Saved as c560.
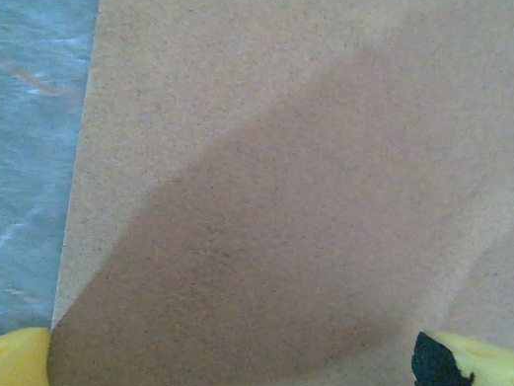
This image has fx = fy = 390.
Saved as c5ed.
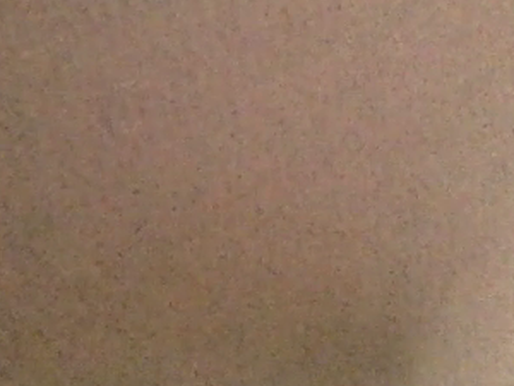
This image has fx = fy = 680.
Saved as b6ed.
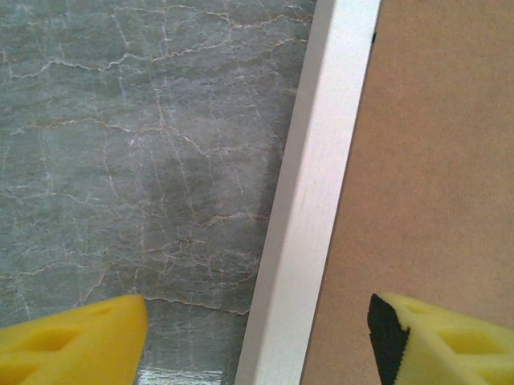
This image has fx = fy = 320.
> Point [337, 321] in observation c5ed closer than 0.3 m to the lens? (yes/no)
Yes.
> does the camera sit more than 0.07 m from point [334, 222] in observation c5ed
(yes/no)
Yes.
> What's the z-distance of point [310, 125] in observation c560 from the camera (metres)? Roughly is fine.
0.12
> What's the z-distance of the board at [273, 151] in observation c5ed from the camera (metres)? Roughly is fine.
0.11
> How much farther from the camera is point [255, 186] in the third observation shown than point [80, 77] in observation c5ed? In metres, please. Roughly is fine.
0.05
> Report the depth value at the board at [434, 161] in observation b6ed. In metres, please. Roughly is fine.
0.15
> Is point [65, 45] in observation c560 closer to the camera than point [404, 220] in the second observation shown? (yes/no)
Yes.
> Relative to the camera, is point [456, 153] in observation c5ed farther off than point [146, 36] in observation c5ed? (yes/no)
Yes.
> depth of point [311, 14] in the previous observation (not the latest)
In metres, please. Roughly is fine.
0.11
